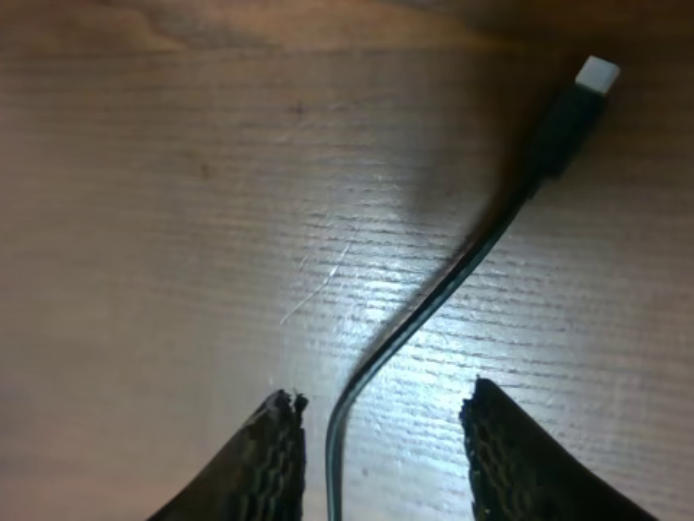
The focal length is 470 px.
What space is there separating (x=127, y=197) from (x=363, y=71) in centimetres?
9.4

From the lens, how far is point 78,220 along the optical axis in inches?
6.93

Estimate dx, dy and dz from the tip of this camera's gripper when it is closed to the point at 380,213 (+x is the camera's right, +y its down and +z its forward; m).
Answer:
(0.006, -0.048, 0.044)

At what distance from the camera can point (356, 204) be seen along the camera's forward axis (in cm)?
14.1

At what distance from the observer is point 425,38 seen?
0.120 m

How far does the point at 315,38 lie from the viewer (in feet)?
0.421

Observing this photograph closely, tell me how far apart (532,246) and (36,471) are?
25.5cm

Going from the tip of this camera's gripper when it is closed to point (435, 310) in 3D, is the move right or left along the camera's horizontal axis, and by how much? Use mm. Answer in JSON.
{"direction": "right", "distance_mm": 23}

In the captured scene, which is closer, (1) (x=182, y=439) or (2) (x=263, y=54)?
(2) (x=263, y=54)

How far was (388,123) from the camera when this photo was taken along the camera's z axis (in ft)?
0.426

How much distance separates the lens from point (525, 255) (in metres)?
0.130

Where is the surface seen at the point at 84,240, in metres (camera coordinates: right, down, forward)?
(-0.097, -0.007, 0.178)

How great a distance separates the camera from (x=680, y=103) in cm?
10.7

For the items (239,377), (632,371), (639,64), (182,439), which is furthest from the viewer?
(182,439)

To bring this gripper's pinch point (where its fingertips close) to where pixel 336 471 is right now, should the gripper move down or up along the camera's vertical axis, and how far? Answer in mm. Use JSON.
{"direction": "down", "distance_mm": 45}

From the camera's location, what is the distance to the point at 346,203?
0.141 meters

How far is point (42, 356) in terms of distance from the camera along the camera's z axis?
207 millimetres

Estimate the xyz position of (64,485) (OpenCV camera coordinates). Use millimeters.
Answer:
(-138, 110, 234)

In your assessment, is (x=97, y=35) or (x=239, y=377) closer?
(x=97, y=35)

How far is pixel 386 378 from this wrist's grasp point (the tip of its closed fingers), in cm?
6.3

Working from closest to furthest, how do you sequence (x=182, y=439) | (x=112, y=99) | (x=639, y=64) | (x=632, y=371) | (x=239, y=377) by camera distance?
(x=639, y=64), (x=632, y=371), (x=112, y=99), (x=239, y=377), (x=182, y=439)

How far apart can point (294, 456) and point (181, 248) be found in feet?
0.307

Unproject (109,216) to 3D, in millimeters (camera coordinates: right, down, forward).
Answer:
(-85, -16, 171)

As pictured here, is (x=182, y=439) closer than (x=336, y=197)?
No

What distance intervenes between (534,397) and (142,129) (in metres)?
0.152

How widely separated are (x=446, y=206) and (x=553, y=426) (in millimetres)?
78

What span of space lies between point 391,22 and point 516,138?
4.5 centimetres
